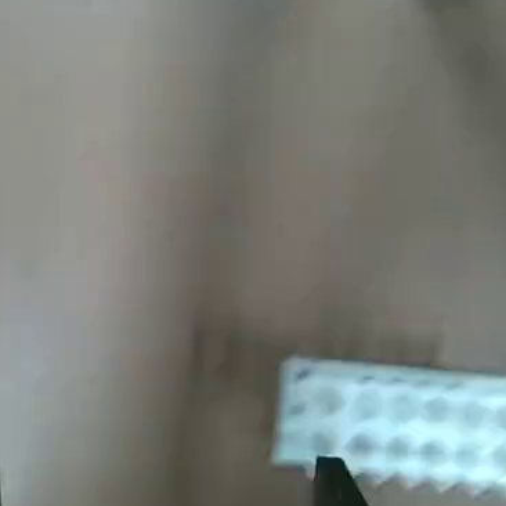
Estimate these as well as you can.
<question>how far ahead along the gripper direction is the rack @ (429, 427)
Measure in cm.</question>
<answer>28 cm along the approach axis.</answer>
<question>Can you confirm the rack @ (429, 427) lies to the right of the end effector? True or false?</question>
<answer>true</answer>
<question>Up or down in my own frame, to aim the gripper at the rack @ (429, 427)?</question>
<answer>The gripper should go down.</answer>
